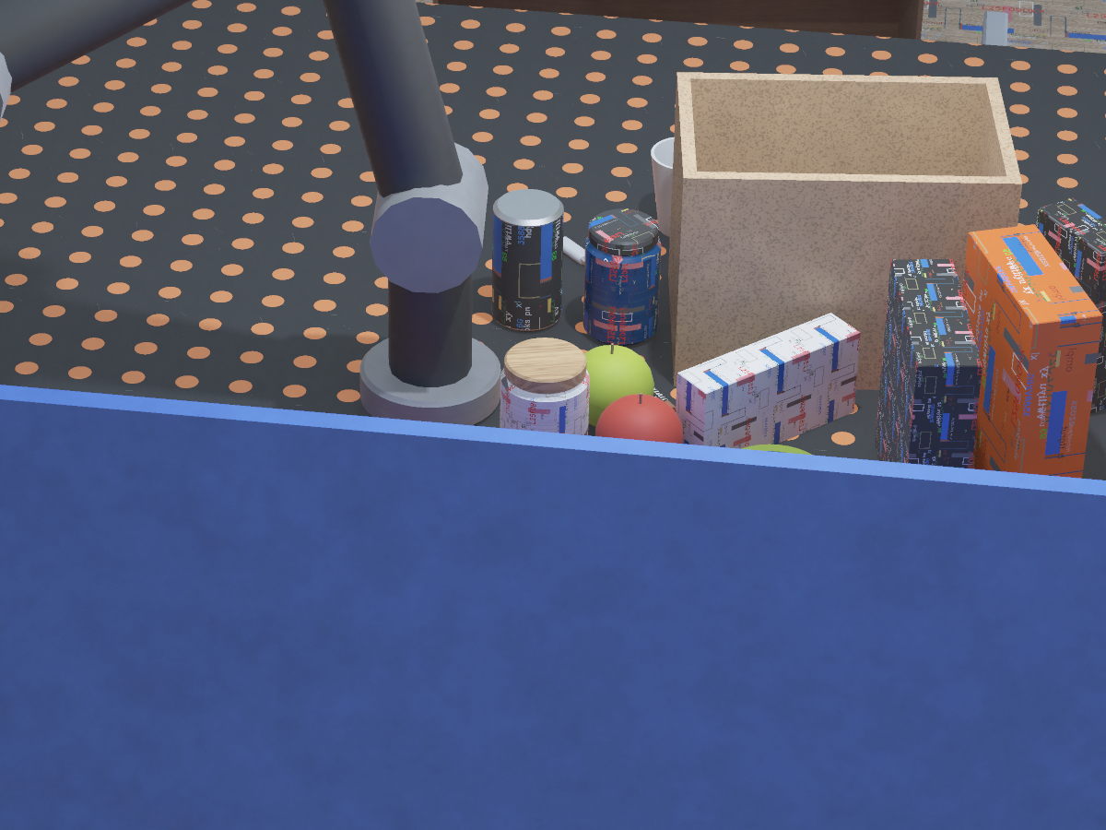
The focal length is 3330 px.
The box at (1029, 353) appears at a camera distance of 2.79 m.
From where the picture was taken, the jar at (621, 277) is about 3.07 m away.
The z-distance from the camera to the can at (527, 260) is 3.09 m.
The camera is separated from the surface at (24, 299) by 3.17 m.
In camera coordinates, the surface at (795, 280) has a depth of 3.00 m.
